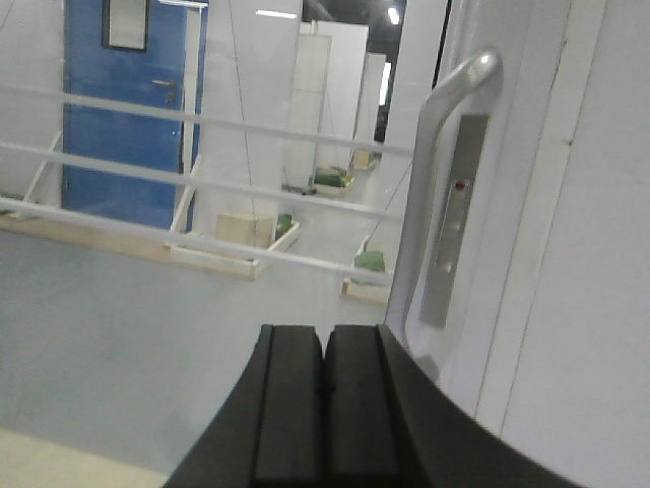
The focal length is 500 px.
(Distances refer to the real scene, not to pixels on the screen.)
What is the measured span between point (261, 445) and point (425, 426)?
0.084 feet

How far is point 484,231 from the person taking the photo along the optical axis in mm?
508

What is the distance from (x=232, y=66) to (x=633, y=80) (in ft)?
1.242

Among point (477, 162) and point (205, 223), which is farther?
point (205, 223)

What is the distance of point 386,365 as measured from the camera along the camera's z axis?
100mm

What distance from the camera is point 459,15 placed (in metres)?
0.472

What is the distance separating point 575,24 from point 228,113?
13.44 inches

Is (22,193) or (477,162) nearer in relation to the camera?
(477,162)

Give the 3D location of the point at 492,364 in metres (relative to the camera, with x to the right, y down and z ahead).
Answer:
(0.178, 0.147, 0.532)

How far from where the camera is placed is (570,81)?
1.533ft

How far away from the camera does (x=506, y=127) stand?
0.482 meters

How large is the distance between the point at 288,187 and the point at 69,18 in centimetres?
29.3

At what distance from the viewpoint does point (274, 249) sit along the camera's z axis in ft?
1.760

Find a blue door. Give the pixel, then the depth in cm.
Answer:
(128, 134), 55.1 cm

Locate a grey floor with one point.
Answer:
(102,325)

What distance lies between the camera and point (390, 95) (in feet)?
1.685

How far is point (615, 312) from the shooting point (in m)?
0.498

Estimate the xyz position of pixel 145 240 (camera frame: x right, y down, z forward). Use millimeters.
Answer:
(-200, 18, 571)
